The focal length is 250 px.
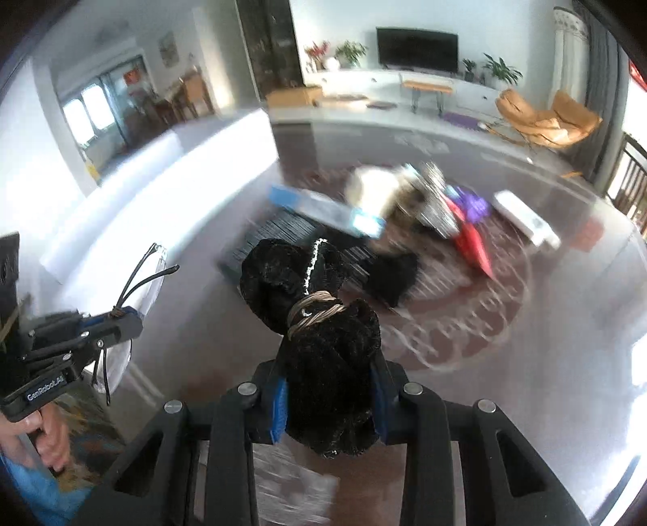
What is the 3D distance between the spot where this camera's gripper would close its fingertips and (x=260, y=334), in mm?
110

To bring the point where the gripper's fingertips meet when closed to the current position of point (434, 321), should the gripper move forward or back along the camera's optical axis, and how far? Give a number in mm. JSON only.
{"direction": "forward", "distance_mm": 77}

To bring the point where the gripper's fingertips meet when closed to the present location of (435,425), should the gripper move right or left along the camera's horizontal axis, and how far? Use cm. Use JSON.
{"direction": "right", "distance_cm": 2.8}

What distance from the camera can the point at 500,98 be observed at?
1.218 m

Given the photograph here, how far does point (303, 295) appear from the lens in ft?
0.306

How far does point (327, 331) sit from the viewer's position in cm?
8.6

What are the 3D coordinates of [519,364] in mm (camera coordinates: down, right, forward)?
(79, 173, 164)

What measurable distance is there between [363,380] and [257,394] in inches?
1.48

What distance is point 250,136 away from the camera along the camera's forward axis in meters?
0.358

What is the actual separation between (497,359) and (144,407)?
33.9 cm

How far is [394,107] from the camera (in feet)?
6.937

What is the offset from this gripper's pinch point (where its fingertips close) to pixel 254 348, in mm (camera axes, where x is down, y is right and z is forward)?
(27, -67, 81)

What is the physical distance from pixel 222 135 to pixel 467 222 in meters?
0.357

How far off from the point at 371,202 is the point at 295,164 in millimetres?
220

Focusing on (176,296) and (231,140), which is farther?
(231,140)

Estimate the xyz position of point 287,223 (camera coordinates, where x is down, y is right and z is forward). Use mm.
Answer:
(-56, -41, 252)

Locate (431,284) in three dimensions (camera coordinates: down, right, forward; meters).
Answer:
(0.007, 0.102, 0.229)

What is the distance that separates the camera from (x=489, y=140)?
1534mm

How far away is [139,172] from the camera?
42.4 centimetres

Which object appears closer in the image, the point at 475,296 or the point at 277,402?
the point at 277,402

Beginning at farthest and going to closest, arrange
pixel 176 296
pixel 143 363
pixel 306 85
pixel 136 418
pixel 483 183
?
1. pixel 306 85
2. pixel 483 183
3. pixel 176 296
4. pixel 143 363
5. pixel 136 418

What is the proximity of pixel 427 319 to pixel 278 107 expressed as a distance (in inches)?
125.62

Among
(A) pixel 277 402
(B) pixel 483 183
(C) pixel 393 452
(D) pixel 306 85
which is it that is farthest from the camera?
(D) pixel 306 85

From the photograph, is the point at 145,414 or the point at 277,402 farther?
the point at 145,414

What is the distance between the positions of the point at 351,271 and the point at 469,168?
0.325 metres

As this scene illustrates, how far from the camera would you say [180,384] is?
0.191 meters

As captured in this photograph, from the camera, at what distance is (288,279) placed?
0.310ft
